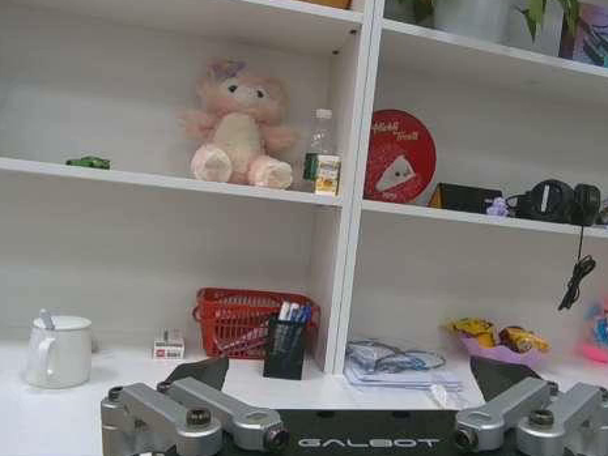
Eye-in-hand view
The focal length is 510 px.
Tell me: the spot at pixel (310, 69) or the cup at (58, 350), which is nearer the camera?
Going with the cup at (58, 350).
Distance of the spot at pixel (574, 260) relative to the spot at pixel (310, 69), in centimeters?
It's about 86.7 cm.
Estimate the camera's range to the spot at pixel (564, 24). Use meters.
Close to 1.164 m.
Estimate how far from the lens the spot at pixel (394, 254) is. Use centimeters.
I'd say 126.2 cm.
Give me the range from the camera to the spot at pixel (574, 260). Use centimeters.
I'd say 135.6 cm.
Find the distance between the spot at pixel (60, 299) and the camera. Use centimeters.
About 112.2 cm from the camera.
